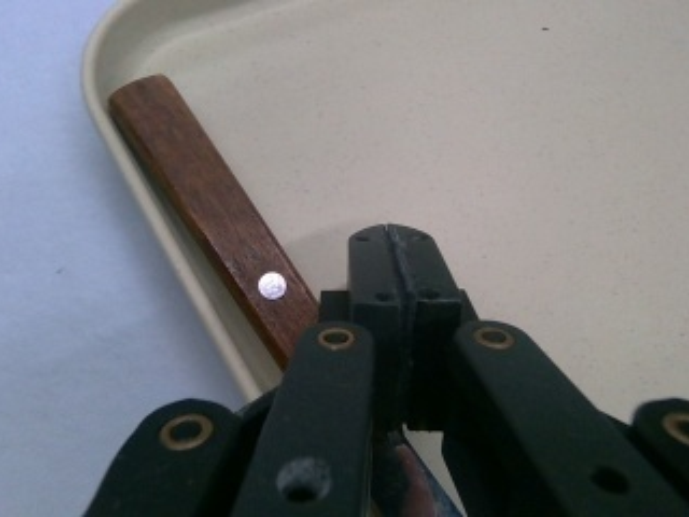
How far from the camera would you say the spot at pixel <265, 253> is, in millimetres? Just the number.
102
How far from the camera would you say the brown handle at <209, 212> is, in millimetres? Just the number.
102
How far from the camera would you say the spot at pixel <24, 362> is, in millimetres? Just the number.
97
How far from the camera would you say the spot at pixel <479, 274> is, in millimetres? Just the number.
122
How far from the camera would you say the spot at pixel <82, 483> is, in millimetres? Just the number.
91
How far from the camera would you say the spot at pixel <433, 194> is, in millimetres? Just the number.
129
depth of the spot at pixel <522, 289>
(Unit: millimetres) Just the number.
123
